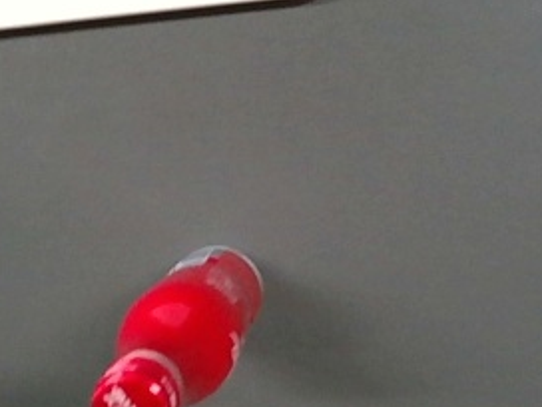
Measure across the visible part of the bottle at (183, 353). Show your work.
Actual size ≈ 4.9 cm
Opposite edges: (134, 304), (217, 387)
Size in the image = √((217 - 134)² + (387 - 304)²) = 117 px
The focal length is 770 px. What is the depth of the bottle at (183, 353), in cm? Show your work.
Distance from the camera = focal length × actual size / size in the image = 770 × 4.9 / 117 = 32.2 cm
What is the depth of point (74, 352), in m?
0.448
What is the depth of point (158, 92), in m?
0.427
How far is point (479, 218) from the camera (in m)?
0.417
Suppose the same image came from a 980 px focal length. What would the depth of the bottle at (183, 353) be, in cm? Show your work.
Distance from the camera = focal length × actual size / size in the image = 980 × 4.9 / 117 = 41.0 cm
